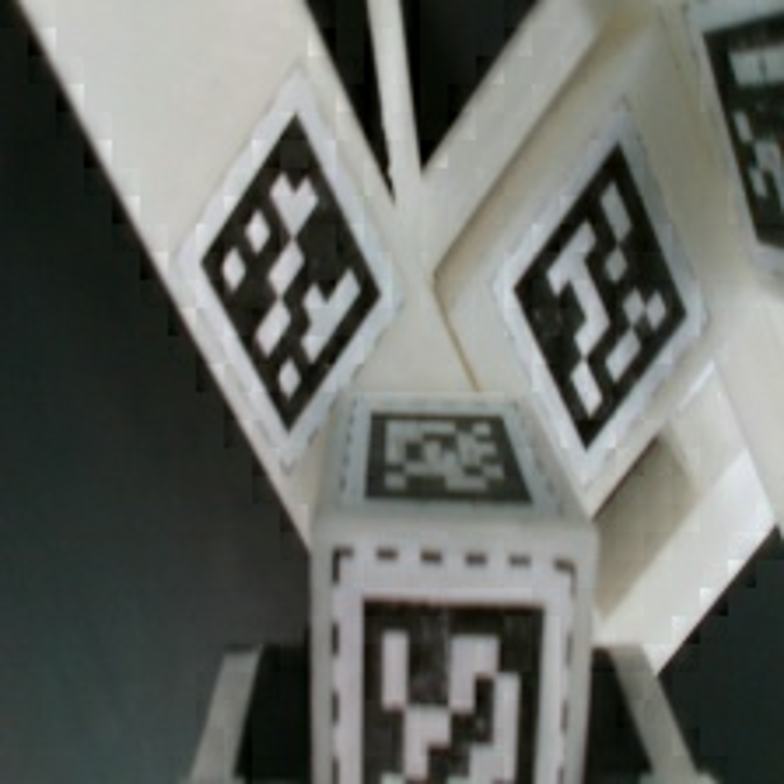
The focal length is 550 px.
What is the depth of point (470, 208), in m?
0.095
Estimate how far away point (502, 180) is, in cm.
9.4
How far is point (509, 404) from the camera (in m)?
0.089
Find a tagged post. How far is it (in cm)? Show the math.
Pixel: (442, 561)
Endpoints: (313, 588), (593, 588)
Apparent span = 593 - 313 = 280 px
Real span ~ 2.9 cm
Depth = focal length * real span / apparent span = 550 * 2.9 / 280 = 5.7 cm
